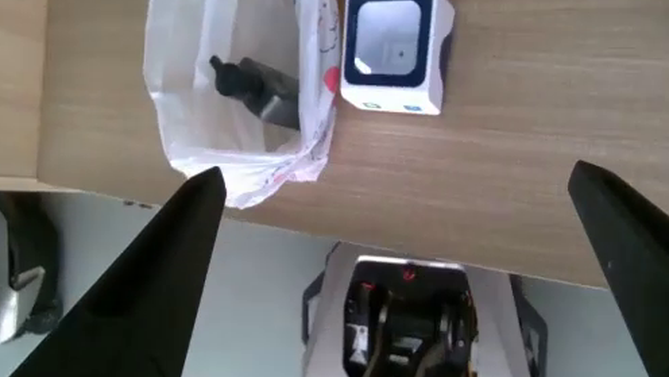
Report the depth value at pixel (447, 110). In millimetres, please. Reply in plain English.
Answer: The z-distance from the camera to pixel (447, 110) is 446 mm.
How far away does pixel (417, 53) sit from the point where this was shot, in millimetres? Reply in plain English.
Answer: Relative to the camera, pixel (417, 53) sits at a depth of 403 mm.
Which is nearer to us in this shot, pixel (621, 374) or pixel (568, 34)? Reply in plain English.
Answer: Checking pixel (621, 374) against pixel (568, 34), the one with less depth is pixel (568, 34).
